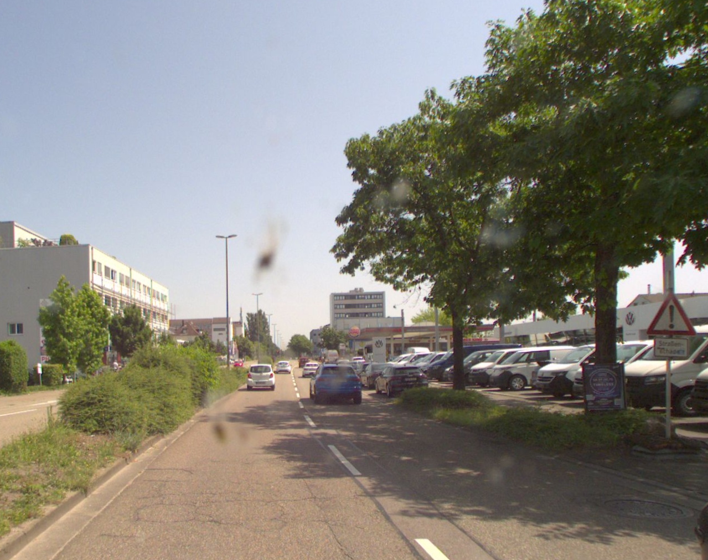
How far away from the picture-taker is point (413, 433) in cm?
1259

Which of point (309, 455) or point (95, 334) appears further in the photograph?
point (95, 334)

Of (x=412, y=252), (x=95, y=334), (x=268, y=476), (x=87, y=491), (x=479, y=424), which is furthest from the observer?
(x=95, y=334)

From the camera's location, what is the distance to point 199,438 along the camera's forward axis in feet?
35.4

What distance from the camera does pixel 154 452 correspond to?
8.91m

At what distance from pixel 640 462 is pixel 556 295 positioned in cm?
431

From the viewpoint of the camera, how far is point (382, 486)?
687 cm

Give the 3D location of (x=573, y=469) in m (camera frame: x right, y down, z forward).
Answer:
(3.19, 2.86, 8.68)

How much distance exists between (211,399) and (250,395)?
8471 mm

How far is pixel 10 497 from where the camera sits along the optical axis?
14.9 ft

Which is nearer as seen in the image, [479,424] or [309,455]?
[309,455]

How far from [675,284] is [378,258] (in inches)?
437

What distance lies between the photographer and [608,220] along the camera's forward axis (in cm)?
966

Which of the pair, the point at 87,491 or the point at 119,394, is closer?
the point at 87,491

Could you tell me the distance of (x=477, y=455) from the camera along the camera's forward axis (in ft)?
31.8

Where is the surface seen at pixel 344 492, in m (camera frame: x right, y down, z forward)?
(-0.13, 2.53, 6.34)

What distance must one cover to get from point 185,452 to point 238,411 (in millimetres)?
8867

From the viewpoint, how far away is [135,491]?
599 centimetres

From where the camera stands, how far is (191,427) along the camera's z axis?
12632mm

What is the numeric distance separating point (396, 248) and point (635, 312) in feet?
80.5

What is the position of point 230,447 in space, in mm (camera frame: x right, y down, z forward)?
(-2333, 3115, 9629)

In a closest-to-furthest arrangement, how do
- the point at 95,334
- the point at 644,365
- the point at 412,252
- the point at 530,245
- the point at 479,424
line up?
the point at 530,245 < the point at 479,424 < the point at 644,365 < the point at 412,252 < the point at 95,334

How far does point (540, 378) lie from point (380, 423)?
9805mm
